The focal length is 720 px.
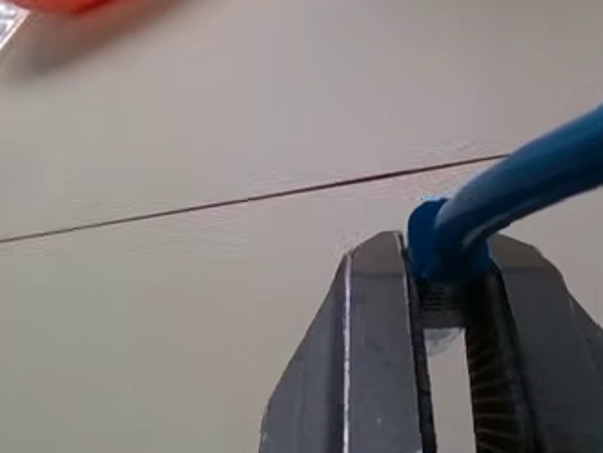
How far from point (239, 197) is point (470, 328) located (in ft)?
0.594

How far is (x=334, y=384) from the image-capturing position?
6.7cm

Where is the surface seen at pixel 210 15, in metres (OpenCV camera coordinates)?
(-0.046, -0.108, 0.371)

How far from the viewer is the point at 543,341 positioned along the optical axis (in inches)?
2.68

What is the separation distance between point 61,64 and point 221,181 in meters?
0.195

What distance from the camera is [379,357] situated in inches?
2.71

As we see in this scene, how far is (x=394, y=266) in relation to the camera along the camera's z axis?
0.082 m

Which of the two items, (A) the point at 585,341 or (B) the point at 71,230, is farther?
(B) the point at 71,230

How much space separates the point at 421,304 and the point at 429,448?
0.024 m

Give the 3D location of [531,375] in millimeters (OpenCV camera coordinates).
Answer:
(21, 14, 64)

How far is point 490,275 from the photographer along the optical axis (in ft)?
0.254

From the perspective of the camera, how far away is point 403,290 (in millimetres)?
78

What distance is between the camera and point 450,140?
22.6 cm

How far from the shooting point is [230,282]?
0.758 feet

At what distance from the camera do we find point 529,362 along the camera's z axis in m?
0.066

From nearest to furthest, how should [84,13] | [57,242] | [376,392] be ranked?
[376,392] < [57,242] < [84,13]

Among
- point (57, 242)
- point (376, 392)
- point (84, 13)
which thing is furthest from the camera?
point (84, 13)

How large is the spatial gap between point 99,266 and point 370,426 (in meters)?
0.225

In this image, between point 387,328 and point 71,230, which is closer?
point 387,328

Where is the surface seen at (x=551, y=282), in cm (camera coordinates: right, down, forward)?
(2.7, 0.6, 7.7)

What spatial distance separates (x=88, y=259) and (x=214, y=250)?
0.201 ft

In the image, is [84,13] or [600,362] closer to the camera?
[600,362]
